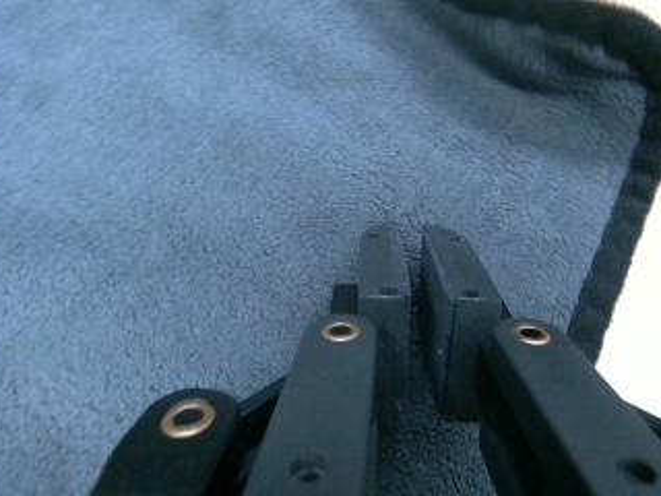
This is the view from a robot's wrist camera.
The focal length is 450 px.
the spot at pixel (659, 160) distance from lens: 12.8 cm
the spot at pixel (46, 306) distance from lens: 11.7 cm
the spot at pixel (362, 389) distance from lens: 5.8 cm
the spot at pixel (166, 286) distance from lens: 12.0 cm
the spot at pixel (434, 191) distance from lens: 13.4 cm
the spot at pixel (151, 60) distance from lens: 17.5 cm
